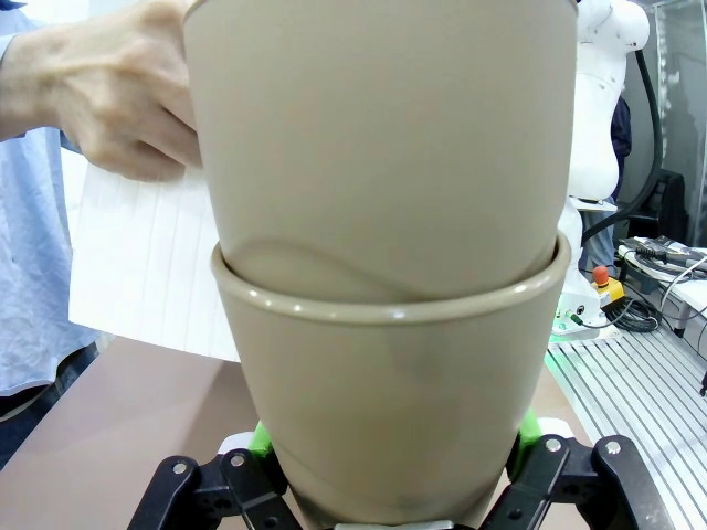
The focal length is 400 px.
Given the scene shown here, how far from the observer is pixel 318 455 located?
0.08m

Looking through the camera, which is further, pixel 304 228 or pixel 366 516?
pixel 366 516

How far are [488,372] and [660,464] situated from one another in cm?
61.1

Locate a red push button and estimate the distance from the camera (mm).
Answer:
(599,275), 857 mm

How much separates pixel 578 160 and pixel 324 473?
0.74 meters

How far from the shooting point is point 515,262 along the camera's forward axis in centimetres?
6.5

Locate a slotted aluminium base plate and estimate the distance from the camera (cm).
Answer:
(646,387), 58.8 cm

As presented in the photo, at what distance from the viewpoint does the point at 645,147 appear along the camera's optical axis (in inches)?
107.03

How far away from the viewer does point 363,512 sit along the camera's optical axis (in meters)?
0.09

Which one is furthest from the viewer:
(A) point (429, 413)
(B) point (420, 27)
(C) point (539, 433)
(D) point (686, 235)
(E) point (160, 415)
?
(D) point (686, 235)

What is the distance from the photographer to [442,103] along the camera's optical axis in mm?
51

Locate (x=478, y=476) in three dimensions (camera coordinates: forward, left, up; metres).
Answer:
(0.087, -0.031, -0.051)

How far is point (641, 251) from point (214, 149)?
1.25 metres

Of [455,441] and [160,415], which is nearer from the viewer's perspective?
[455,441]

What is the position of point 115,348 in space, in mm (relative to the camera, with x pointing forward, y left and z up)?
(499, 344, -111)

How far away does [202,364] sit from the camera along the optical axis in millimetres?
475

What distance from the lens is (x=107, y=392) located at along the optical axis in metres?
0.41

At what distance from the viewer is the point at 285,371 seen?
0.237ft

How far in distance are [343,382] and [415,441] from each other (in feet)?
0.07
